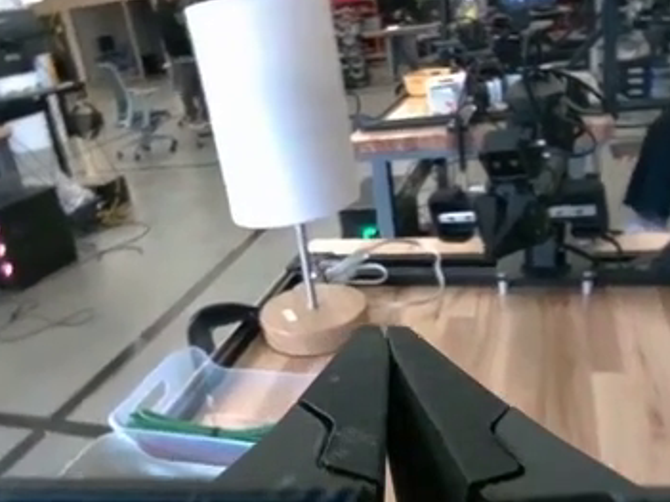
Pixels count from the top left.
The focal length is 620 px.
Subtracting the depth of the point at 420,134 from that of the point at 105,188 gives two hundred eighty centimetres.
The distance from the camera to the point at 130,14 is five hundred sixty-eight centimetres.
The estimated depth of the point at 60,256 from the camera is three hundred eighty-five centimetres.
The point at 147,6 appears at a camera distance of five hundred seventy-five centimetres.
